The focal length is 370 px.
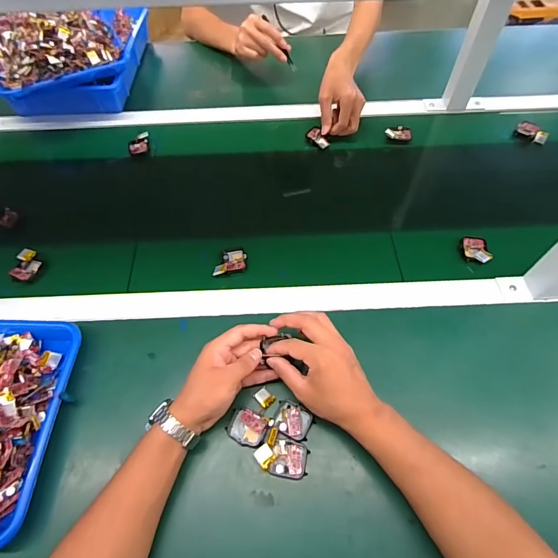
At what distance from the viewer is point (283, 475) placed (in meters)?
0.412

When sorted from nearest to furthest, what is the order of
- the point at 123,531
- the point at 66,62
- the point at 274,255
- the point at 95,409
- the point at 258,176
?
the point at 123,531 < the point at 95,409 < the point at 274,255 < the point at 66,62 < the point at 258,176

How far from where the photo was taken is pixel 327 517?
1.311 ft

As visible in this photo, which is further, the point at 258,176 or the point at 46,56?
the point at 258,176

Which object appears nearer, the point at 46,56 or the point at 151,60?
the point at 46,56

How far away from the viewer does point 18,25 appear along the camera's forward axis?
71.7 cm

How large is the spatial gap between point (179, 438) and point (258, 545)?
0.448 feet

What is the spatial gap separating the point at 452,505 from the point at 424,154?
31.03 inches

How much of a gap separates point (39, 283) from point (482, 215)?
909mm

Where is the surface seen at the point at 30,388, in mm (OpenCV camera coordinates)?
(-306, 134, 457)

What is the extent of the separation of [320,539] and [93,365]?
347 mm

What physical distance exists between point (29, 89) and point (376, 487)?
0.824 m

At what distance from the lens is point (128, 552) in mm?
351

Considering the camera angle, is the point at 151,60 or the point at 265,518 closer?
the point at 265,518

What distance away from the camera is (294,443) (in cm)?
42.5

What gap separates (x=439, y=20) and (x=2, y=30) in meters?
1.971

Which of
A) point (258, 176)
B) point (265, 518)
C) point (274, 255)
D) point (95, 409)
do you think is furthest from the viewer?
point (258, 176)

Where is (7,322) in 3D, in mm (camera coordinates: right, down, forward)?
(-371, 60, 510)

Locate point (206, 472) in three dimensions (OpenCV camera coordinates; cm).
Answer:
(-8.1, 21.6, 41.4)

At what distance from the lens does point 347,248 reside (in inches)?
24.31

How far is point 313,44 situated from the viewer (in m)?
0.993

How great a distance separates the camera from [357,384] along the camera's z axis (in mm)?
393

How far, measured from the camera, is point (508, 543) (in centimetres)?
31.9
